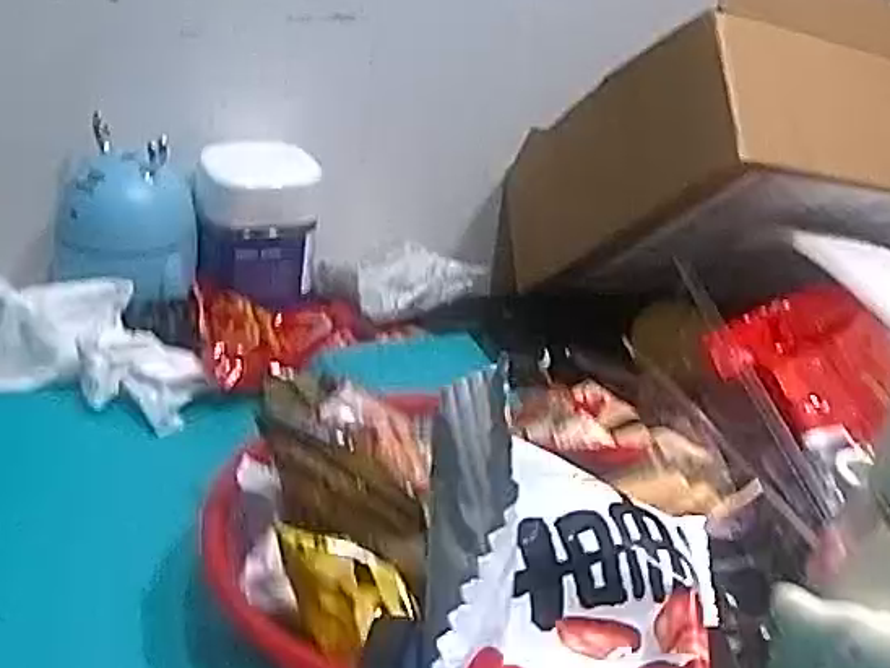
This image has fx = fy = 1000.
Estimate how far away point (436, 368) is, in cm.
56.6
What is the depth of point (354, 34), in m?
0.568
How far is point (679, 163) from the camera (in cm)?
49.9
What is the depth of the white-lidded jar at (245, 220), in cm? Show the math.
Real span: about 6.7 cm
Edges: (199, 215), (314, 229)
Span in pixels = sqrt((314 - 199)^2 + (229 - 215)^2) = 116 px
Depth = focal length * real span / span in pixels = 1000 * 6.7 / 116 = 57.8 cm
